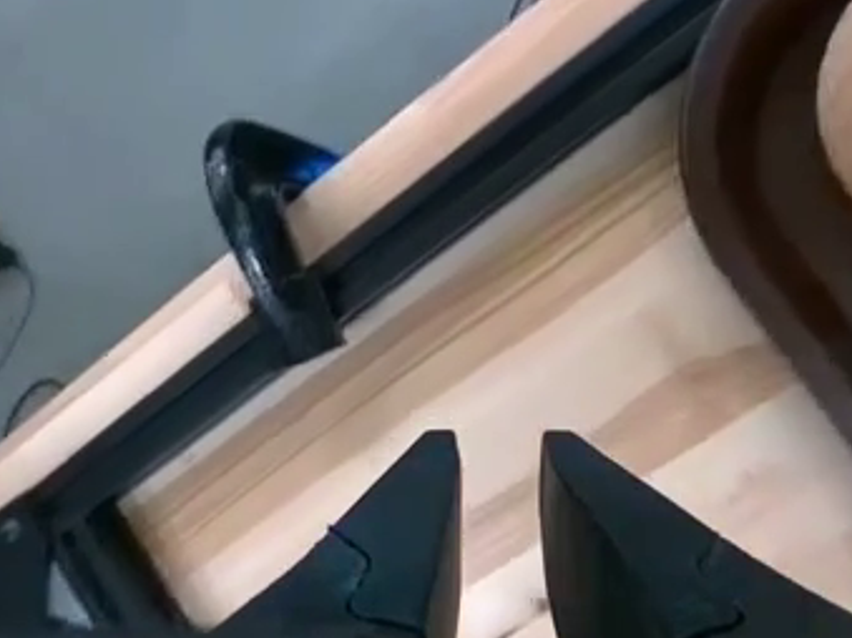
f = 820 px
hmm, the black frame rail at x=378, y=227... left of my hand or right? Left
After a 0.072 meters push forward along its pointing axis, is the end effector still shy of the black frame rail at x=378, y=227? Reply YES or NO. YES
